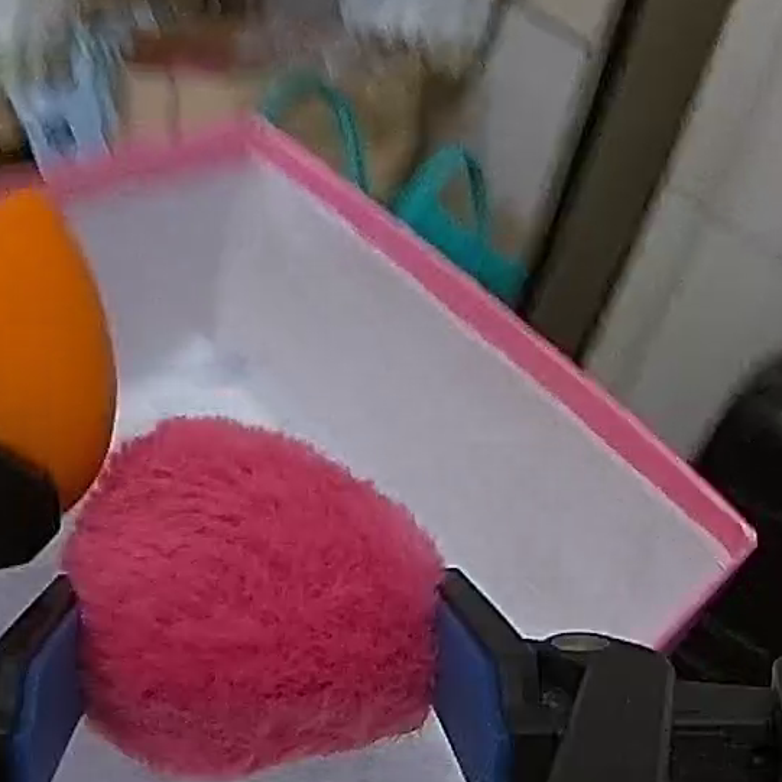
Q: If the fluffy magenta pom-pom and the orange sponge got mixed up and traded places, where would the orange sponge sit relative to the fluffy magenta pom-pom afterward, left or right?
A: right
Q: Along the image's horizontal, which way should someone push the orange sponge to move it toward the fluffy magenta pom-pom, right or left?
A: right
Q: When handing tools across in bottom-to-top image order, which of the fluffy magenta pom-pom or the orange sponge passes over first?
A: the fluffy magenta pom-pom
